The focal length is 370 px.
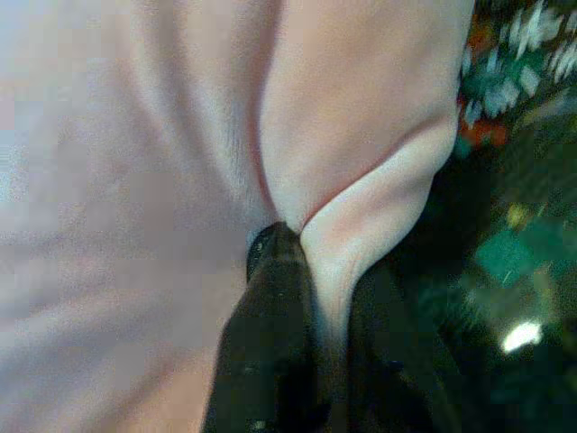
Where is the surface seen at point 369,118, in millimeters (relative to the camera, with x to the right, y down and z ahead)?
(16, -20, 75)

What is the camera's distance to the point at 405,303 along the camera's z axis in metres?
0.067

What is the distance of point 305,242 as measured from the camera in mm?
78

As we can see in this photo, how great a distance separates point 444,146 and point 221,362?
0.065 meters

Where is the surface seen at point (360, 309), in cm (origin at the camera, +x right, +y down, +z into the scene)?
(1.3, 1.7, 6.7)

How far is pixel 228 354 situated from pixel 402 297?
0.108ft

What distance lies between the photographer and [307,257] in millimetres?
76

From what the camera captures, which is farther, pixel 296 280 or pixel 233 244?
pixel 233 244

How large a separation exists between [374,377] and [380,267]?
20 mm

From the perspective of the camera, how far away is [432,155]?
0.079 meters

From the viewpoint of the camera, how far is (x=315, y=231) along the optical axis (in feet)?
0.254

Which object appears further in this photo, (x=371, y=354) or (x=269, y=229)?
(x=269, y=229)

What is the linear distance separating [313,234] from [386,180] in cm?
1.9

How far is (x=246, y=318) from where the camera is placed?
6.6 centimetres

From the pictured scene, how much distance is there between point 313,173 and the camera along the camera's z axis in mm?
78

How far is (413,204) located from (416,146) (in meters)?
0.012

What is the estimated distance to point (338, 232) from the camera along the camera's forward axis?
0.247ft

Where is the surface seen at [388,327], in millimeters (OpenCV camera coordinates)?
(17, 19, 63)

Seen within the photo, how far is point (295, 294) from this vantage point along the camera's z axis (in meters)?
0.067
